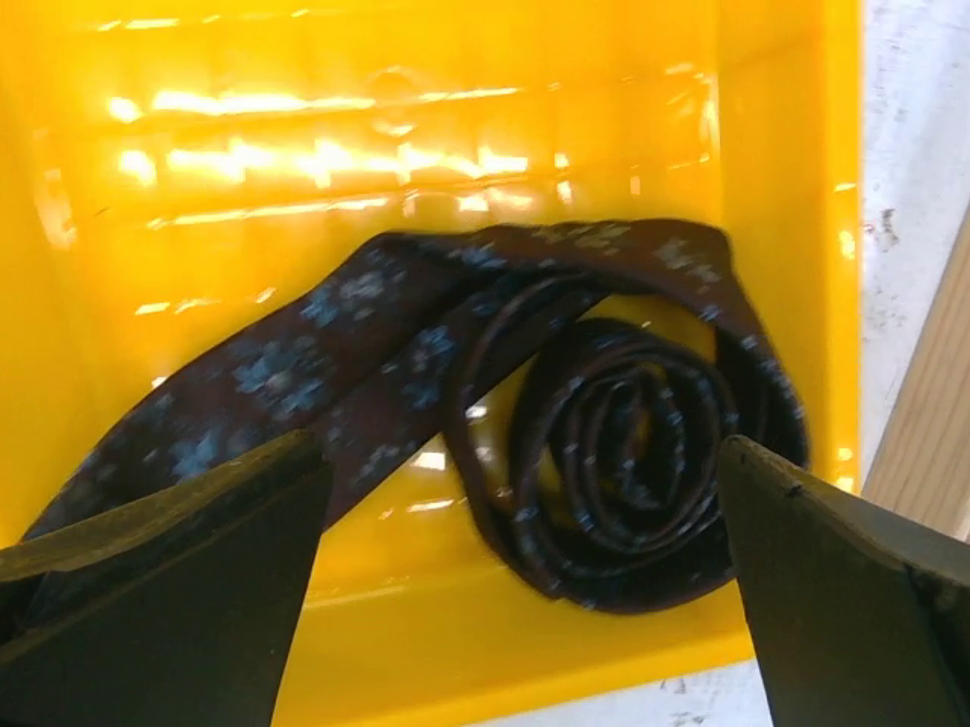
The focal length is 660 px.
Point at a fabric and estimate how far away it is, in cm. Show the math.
Position in the image: (364, 367)
Opposite edges: (197, 358), (806, 437)
Span in pixels = √((806 - 197)² + (437 - 358)²) = 614 px
Physical span ≈ 18.8 cm
Distance = focal length × physical span / span in pixels = 660 × 18.8 / 614 = 20.2 cm
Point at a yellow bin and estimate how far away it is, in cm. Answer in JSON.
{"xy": [164, 147], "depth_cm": 19.9}
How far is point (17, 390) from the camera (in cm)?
17.7
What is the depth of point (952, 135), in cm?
24.9
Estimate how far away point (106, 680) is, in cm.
7.5
